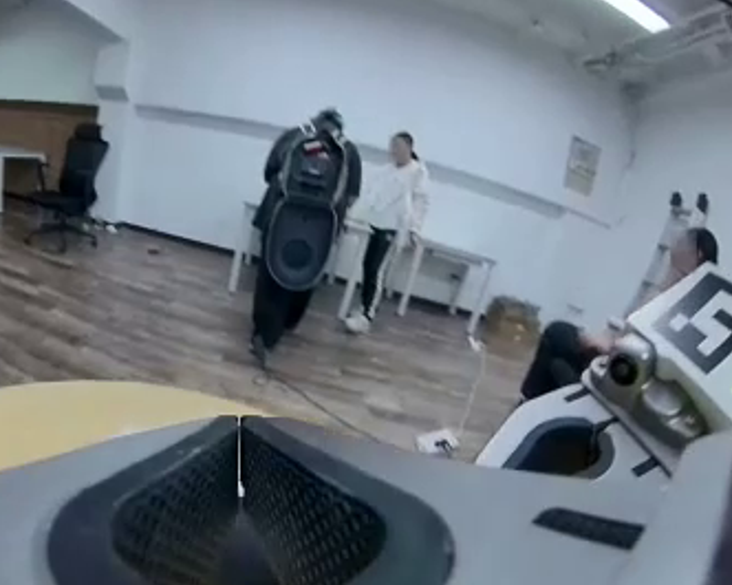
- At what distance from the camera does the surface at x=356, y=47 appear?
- ~2.93 metres
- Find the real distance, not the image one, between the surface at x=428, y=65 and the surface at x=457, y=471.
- ~3.89 metres
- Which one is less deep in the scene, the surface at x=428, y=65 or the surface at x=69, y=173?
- the surface at x=69, y=173
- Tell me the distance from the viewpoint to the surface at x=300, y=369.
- ~1.89 metres
